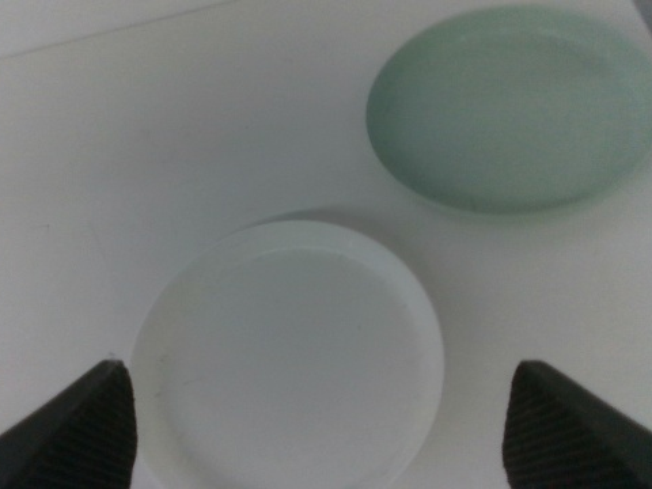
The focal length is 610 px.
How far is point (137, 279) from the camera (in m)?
0.421
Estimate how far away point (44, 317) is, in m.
0.422
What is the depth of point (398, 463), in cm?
31.4
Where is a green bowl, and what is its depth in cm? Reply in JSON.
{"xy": [515, 105], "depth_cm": 42.2}
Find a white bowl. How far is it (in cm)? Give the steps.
Location: (290, 356)
Edge pixels: (133, 354), (443, 354)
Span in the image = 443 - 133 = 310 px
Real span ≈ 18.6 cm
Distance = focal length × real span / span in the image = 610 × 18.6 / 310 = 36.6 cm
